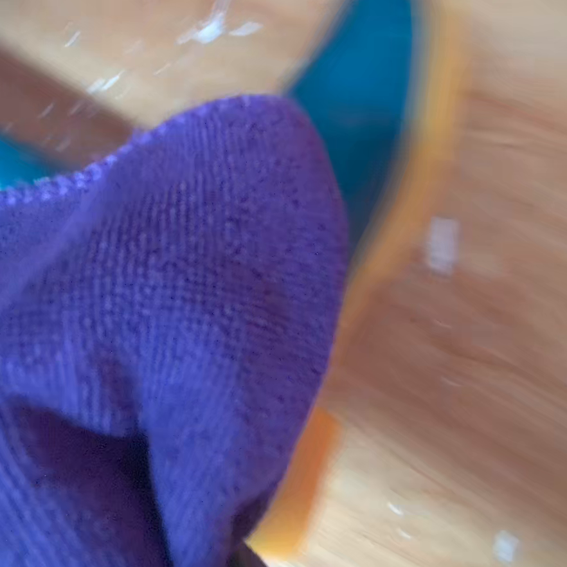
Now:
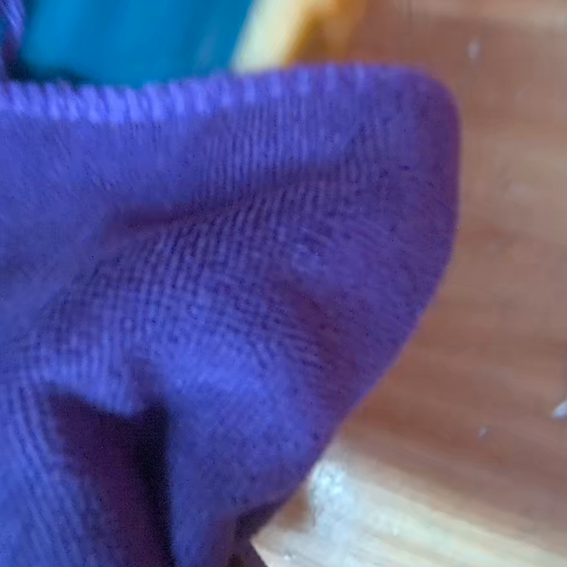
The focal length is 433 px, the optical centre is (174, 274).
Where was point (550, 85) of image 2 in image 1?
[488, 424]
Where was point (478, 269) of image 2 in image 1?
[441, 523]
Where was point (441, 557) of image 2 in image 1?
out of view
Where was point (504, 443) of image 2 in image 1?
out of view
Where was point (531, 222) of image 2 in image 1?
[472, 502]
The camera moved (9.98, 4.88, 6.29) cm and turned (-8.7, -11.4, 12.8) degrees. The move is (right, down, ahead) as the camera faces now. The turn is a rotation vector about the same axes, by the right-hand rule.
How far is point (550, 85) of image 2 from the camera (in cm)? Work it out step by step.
Same point in image 1: (488, 424)
Lens distortion: small, but non-square pixels can throw off triangulation
Depth by eye ≈ 12.4 cm
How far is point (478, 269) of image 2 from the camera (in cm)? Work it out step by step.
Same point in image 1: (441, 523)
Lens distortion: small, but non-square pixels can throw off triangulation
Depth by eye ≈ 13.1 cm
